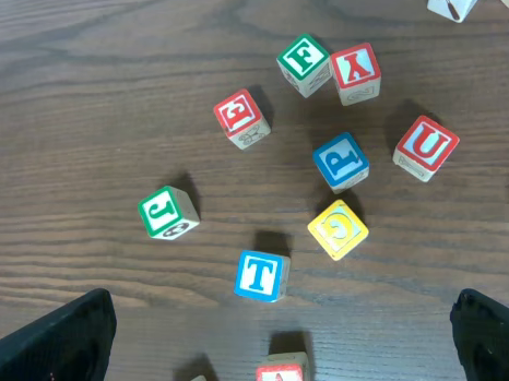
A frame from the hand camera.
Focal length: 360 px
- Would the blue-edged cube near 341,162 be right of centre in a horizontally flipped copy of this image?
- no
- If a tracker's offset is estimated x minus true x (rightward positive), and it put the estimate on the blue-edged cube near 341,162 when the truth was the pale block near 458,4, is the offset negative or positive?
- negative
- Suppose the yellow cube near 339,229 slid a tiny bit left within the picture. Would its on-screen distance from the pale block near 458,4 grow?
- yes
